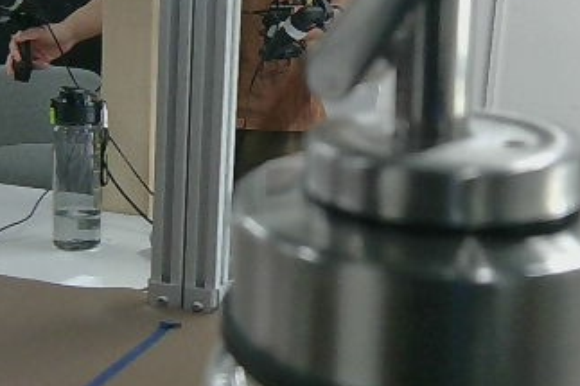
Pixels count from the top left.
To grasp the bottle at (x=76, y=110), the gripper must open about 64mm.
The true length of the bottle at (x=76, y=110), not its pixel size, is 236mm.
The scene depth at the bottle at (x=76, y=110) is 1190mm.
